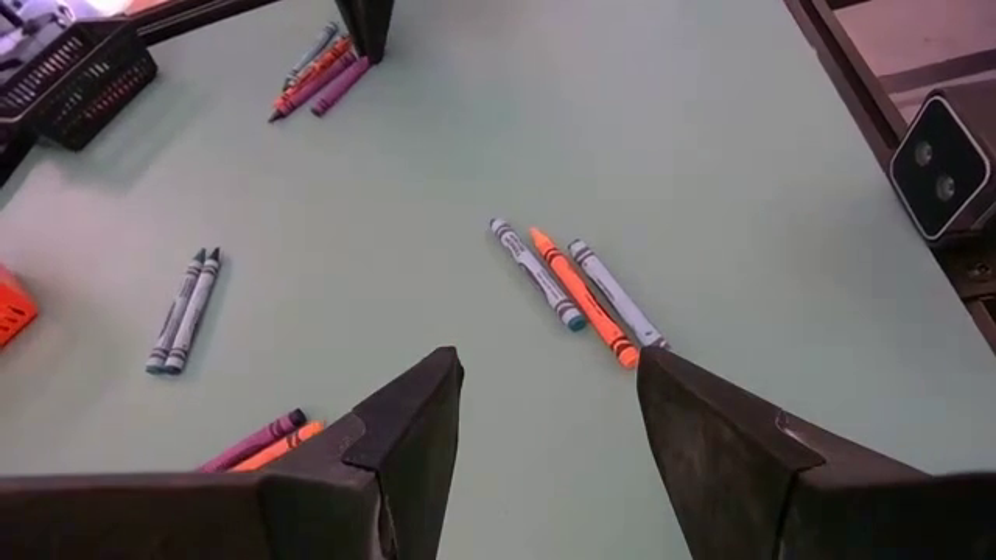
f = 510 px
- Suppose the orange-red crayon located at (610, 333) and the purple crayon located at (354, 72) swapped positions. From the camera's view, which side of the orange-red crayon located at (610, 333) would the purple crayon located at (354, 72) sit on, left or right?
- Right.
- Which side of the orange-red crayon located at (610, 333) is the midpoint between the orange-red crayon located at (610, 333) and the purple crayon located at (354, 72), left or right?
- Left.
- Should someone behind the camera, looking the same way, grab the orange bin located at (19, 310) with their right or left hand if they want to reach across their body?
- Right.
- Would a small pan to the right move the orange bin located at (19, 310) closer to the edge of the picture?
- Yes.
